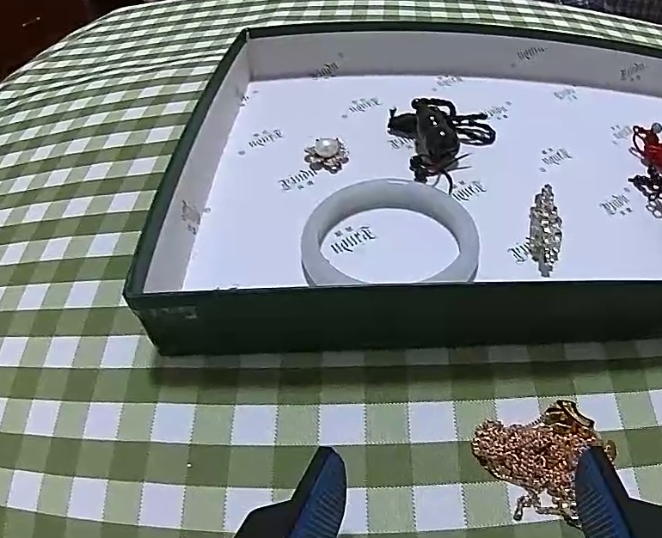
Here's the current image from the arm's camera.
Query: Identify the one closer to the camera: the point at [654, 439] or the point at [518, 29]. Format: JSON
Result: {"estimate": "point at [654, 439]"}
Query: From where this photo was taken, how far away is the point at [58, 49]? Use inches. No need to be exact. Format: JSON
Result: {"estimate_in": 19}
Query: Can you tell how much farther the camera is from the point at [41, 96] than from the point at [642, 525]? Use inches. No need to be exact. Format: JSON
Result: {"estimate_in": 11}
Query: From where this photo was taken, how far away is the point at [367, 513]? Use inches. No need to be exact. Format: JSON
Result: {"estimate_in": 6}
Query: So how far away from us is the point at [556, 461] in this picture? Use inches. No need to be exact. Format: JSON
Result: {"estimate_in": 6}
Query: What distance is there between the point at [642, 525] and the point at [518, 29]? Use inches. No need to be exact. Format: JSON
Result: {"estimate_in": 12}
Query: Tell me the distance between the point at [367, 513] and the point at [556, 461]. Use inches. No need to be exact. Format: JSON
Result: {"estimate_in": 2}
Query: Using depth, how far is the point at [41, 96] from the point at [654, 439]? Use inches. No need to be exact. Format: JSON
Result: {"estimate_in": 17}
